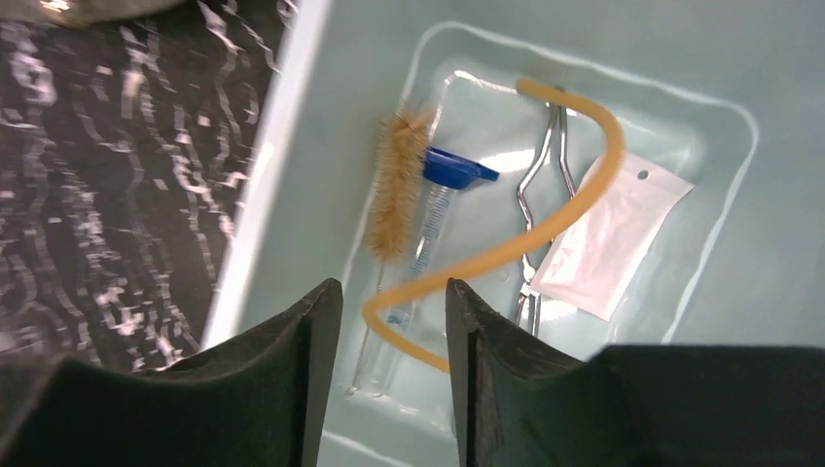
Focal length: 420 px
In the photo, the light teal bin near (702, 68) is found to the right of the gripper.
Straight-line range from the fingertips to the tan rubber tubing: 5.4 inches.
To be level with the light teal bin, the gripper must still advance 3.9 inches.
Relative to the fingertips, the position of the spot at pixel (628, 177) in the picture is higher.
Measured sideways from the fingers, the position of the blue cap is 1.2 inches to the right.
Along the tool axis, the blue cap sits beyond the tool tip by 3.7 inches.
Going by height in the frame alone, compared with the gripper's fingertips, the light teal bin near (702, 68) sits higher.
